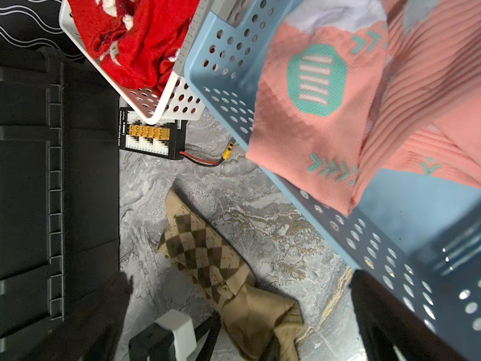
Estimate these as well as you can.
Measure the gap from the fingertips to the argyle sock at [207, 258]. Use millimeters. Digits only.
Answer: 243
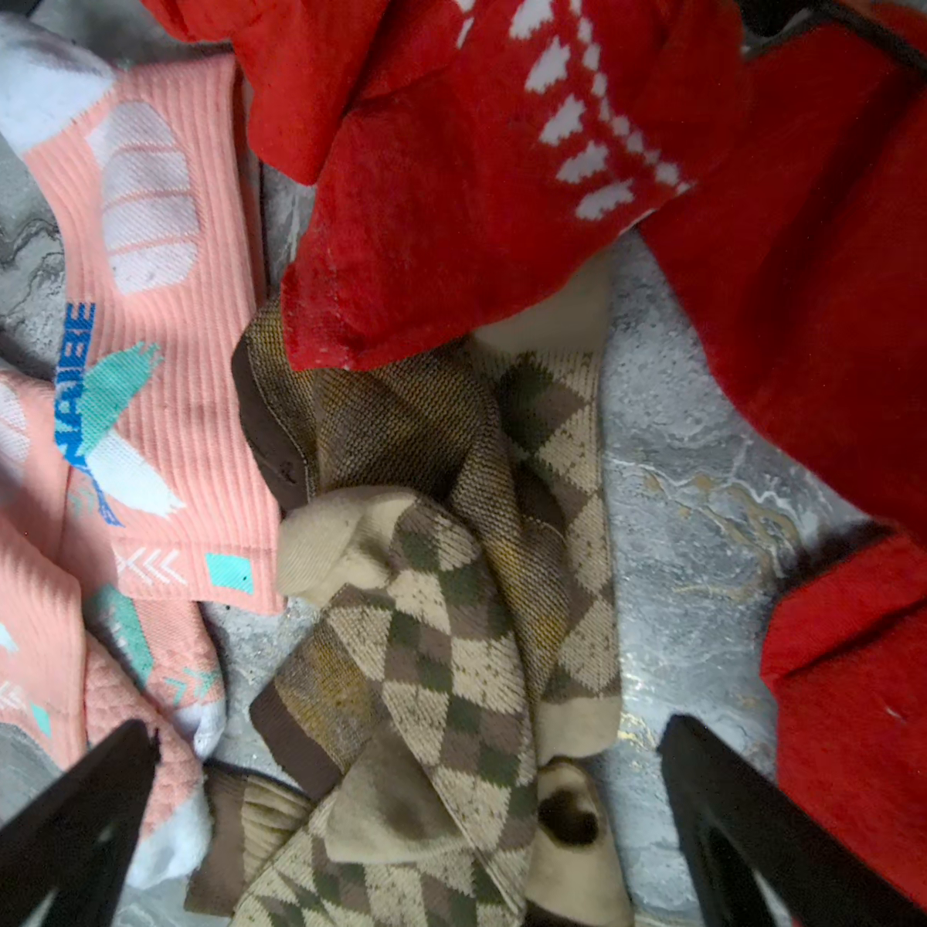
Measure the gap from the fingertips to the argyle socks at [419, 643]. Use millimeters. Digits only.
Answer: 78
